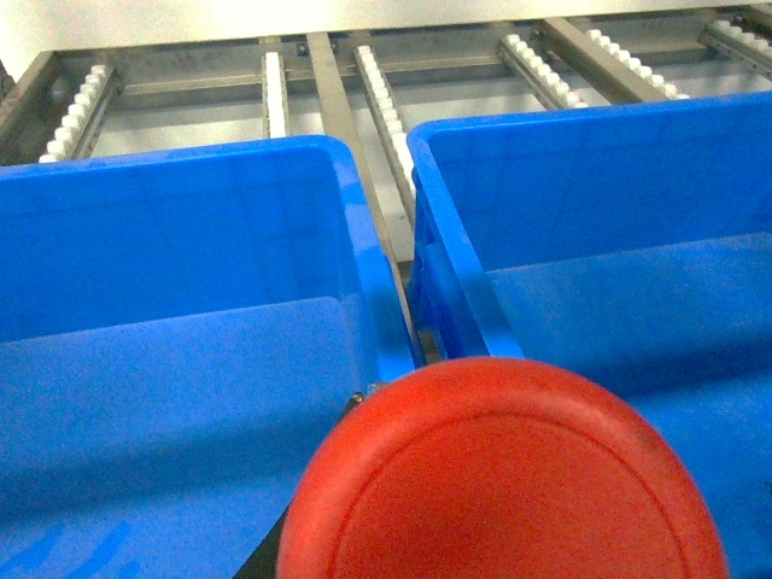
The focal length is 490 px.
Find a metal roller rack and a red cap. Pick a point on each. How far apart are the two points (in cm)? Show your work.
Metal roller rack: pixel (247, 75), depth: about 85.5 cm
Red cap: pixel (484, 467), depth: about 6.9 cm
Difference in the image plane: about 51.2 cm
Depth difference = 85.5 - 6.9 = 78.6 cm
Total distance = sqrt(difference in the image plane^2 + depth difference^2) = sqrt(51.2^2 + 78.6^2) = 93.8 cm
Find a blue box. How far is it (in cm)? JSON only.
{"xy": [199, 306], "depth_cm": 42.3}
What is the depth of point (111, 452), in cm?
35.5
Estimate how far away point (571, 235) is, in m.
0.461
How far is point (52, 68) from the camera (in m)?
0.767
